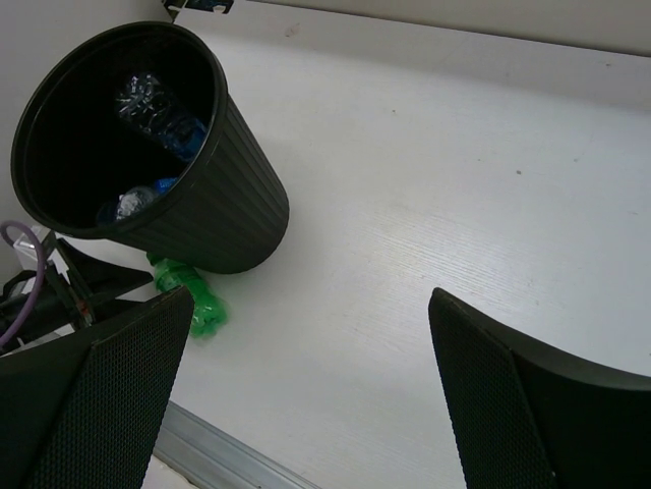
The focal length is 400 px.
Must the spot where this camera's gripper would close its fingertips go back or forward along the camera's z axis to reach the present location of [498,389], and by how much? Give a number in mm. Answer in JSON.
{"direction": "back", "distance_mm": 61}

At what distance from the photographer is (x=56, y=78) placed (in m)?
0.427

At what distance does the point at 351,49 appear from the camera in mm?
674

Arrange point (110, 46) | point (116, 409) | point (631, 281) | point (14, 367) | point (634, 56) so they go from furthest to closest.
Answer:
1. point (634, 56)
2. point (631, 281)
3. point (110, 46)
4. point (116, 409)
5. point (14, 367)

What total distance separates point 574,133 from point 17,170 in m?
0.674

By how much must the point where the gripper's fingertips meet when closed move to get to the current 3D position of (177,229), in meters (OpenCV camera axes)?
(-0.142, -0.037, 0.248)

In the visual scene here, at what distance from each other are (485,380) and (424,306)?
44.0 centimetres

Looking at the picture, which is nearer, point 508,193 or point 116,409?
point 116,409

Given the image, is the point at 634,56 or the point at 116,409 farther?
the point at 634,56

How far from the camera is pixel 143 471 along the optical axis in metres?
0.114

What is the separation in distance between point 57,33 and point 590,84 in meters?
0.850

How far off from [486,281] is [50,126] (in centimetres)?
54.8

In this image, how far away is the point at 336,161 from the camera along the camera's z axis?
620 mm

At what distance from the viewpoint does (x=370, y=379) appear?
51.4 cm

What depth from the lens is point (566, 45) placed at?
0.582m

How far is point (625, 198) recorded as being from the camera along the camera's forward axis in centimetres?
50.4

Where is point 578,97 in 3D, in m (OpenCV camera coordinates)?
(0.356, -0.216, 0.556)

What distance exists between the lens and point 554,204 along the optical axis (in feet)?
1.714

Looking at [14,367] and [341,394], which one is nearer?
[14,367]

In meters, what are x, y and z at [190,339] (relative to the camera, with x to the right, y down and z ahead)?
(-0.202, 0.133, 0.593)

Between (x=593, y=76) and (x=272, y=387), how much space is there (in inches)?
24.70

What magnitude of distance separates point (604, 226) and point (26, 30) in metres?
0.900

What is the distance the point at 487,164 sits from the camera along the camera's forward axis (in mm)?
560

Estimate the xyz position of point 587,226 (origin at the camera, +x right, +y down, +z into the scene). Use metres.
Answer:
(0.335, -0.031, 0.505)

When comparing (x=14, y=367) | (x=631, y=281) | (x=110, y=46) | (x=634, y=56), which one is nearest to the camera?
(x=14, y=367)

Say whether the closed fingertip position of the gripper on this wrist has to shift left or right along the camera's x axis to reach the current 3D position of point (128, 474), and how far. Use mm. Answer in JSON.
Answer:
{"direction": "left", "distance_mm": 46}

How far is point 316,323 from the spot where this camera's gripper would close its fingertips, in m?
0.413
